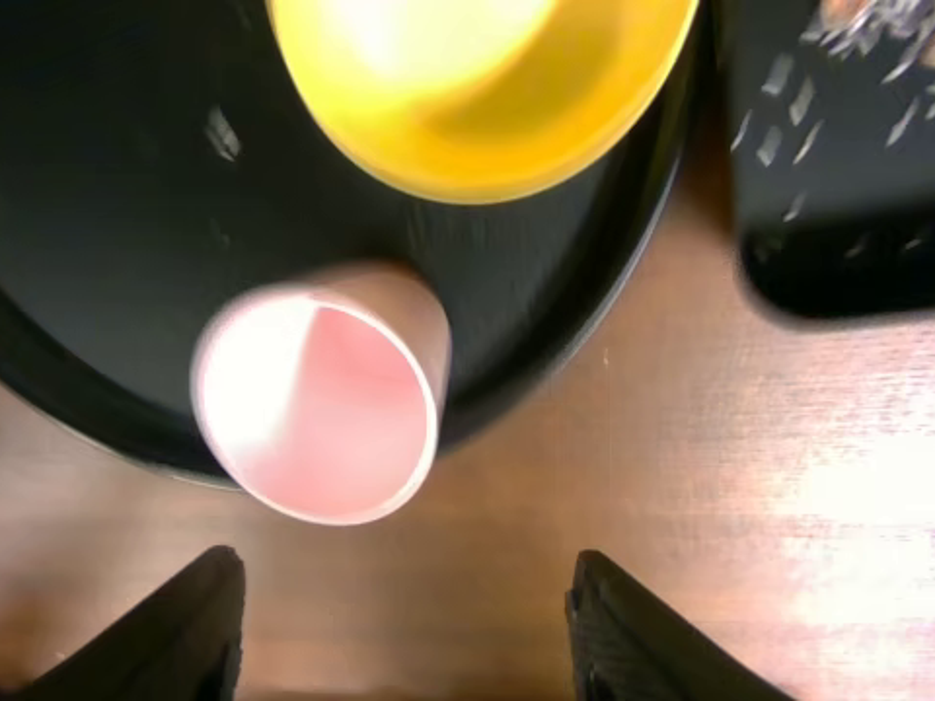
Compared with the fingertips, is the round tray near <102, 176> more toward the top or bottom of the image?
Top
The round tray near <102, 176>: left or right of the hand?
Left
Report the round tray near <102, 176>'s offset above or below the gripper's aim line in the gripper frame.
Up 2.5 centimetres
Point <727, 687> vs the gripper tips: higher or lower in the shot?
Lower
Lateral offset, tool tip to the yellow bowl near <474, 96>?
Right 2.5 centimetres
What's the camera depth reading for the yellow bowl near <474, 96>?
Roughly 22.5 centimetres
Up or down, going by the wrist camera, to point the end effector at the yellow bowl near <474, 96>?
Up
